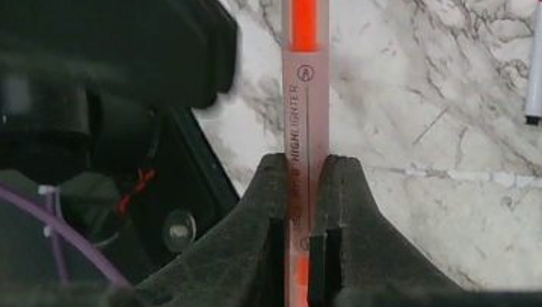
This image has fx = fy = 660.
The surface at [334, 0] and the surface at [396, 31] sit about 55 millimeters from each other.
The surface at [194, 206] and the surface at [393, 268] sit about 411 millimeters from each other.
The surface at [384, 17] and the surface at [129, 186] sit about 238 millimeters from each other.
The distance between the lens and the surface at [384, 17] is 421 millimeters.
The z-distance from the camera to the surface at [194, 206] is 488 millimeters.
